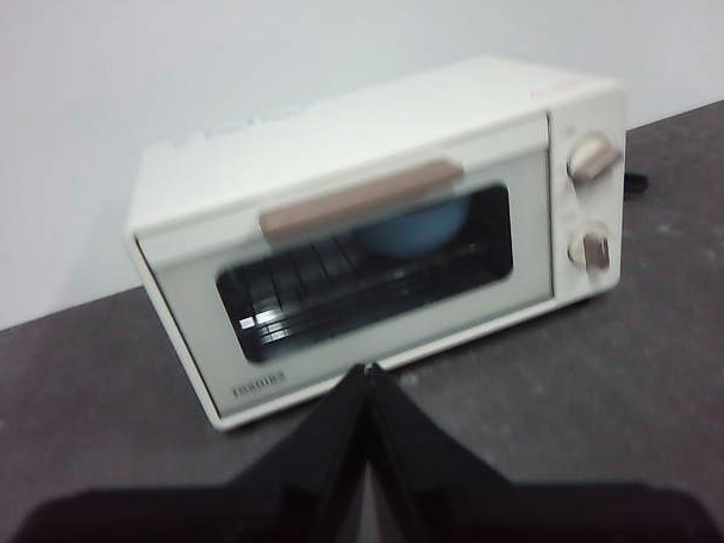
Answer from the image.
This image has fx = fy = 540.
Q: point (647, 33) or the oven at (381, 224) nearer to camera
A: The oven at (381, 224)
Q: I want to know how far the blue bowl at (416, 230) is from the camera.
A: 403 mm
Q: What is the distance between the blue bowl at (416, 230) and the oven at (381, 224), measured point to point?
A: 30 mm
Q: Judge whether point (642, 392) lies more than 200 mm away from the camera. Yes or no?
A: Yes
